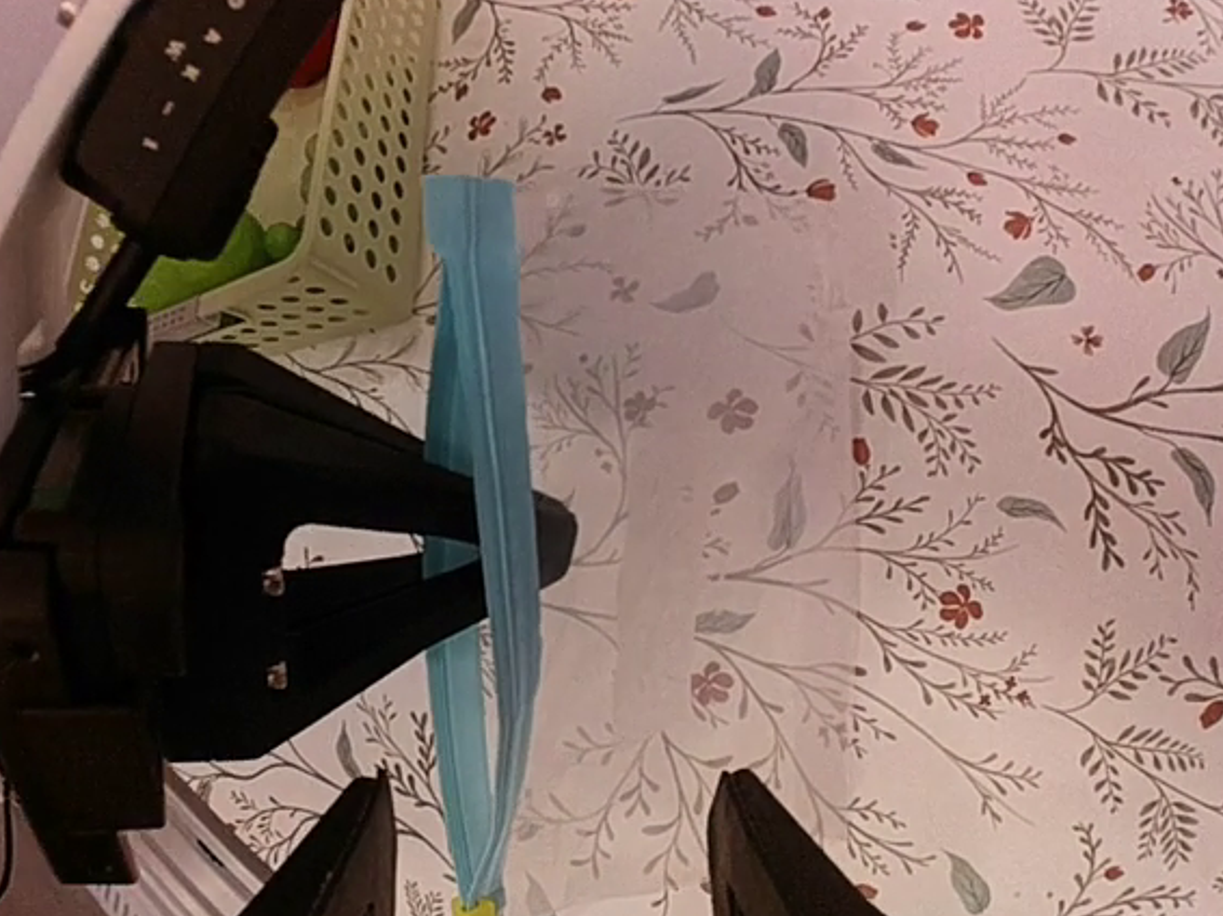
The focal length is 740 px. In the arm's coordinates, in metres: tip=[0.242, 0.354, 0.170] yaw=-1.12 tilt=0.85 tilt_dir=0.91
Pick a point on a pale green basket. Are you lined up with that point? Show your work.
Pale green basket: pixel (344, 169)
Going straight down, the gripper lands at: (761, 708)
Offset right in the picture ≈ -0.135 m
Offset up in the picture ≈ 0.214 m
Picture right, in the arm's axes = (cos(yaw), sin(yaw)) = (cos(-1.12), sin(-1.12)) = (0.436, -0.900)
Picture up, in the arm's axes = (-sin(yaw), cos(yaw)) = (0.900, 0.436)
Move = offset right * picture right + offset up * picture up = -0.135 * (0.436, -0.900) + 0.214 * (0.900, 0.436) = (0.134, 0.215) m
Target = tip + move = (0.242, 0.354) + (0.134, 0.215) = (0.376, 0.569) m
Length of the move = sqrt(0.134^2 + 0.215^2) = 0.253 m
Lined up (within 0.02 m)? 0.253 >= 0.02, so no
